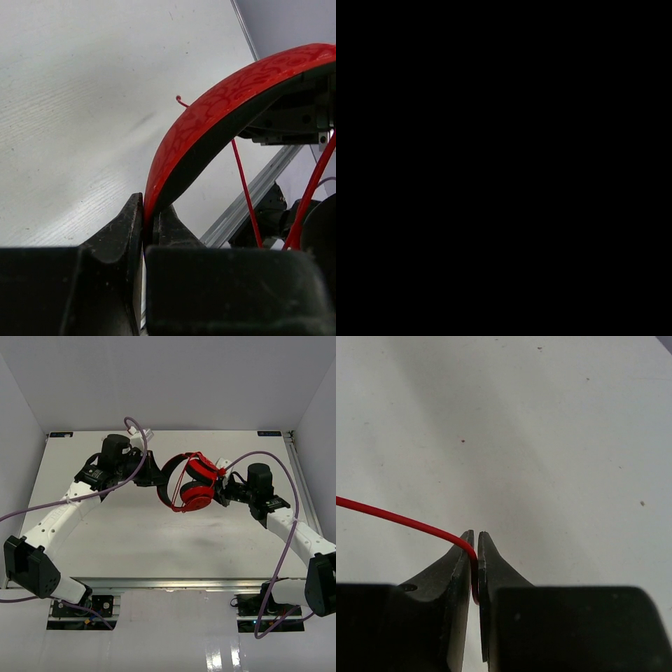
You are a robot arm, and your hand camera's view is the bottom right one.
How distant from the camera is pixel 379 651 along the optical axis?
29 millimetres

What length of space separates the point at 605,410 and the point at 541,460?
0.13 meters

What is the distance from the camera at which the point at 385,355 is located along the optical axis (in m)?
0.39

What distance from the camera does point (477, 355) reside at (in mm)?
415

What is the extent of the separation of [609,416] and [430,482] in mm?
275

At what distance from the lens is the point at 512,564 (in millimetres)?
312

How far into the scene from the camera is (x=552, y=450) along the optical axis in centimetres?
37.4

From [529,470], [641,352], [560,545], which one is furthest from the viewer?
[641,352]

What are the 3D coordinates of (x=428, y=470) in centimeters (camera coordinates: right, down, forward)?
(-9.4, -4.1, 33.8)

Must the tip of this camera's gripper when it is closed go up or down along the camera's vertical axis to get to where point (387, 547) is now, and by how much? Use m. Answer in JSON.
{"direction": "down", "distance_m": 0.030}

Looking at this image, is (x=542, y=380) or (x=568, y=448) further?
(x=542, y=380)

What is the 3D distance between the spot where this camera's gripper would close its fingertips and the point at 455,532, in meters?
0.17

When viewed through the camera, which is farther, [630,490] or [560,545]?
[630,490]

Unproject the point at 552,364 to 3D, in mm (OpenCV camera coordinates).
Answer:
(74, -214, 429)

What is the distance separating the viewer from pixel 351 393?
361 millimetres

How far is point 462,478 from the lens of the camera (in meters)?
0.34

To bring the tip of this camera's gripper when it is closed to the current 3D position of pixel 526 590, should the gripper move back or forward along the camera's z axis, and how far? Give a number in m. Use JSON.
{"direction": "back", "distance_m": 0.114}

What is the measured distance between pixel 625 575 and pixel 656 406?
0.874 ft

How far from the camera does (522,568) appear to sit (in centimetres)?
31.3

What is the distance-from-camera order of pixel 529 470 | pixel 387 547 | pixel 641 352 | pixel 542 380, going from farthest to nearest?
pixel 641 352, pixel 542 380, pixel 529 470, pixel 387 547

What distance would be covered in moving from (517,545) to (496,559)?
0.22 meters

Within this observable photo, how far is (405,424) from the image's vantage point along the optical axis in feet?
1.17

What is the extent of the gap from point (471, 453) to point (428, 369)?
0.15m

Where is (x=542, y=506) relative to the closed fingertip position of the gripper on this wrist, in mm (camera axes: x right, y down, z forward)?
(62, -15, 194)

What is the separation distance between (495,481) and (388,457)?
13.8 cm

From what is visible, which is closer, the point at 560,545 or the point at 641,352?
the point at 560,545

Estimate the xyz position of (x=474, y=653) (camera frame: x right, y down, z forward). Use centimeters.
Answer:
(-1.3, 6.4, 11.5)
